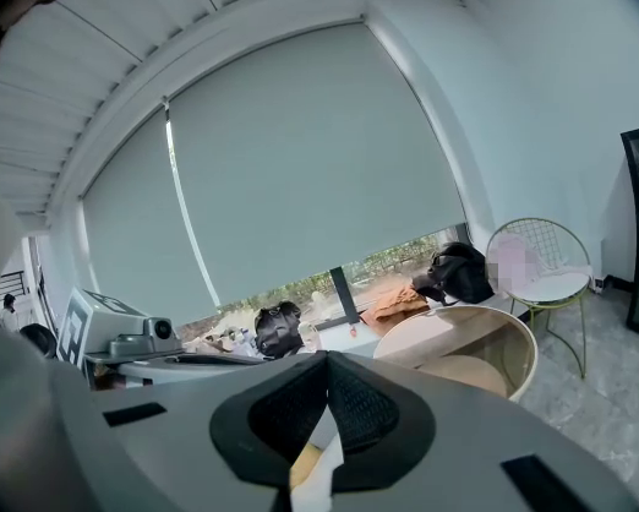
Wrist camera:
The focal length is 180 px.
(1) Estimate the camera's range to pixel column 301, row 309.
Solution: 138.5 cm.
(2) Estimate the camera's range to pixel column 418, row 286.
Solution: 97.3 cm.
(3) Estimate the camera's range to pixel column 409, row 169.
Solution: 98.3 cm.
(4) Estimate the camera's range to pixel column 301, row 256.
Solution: 109.1 cm.
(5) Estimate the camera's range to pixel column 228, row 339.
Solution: 112.1 cm.
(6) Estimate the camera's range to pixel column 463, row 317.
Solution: 74.2 cm.
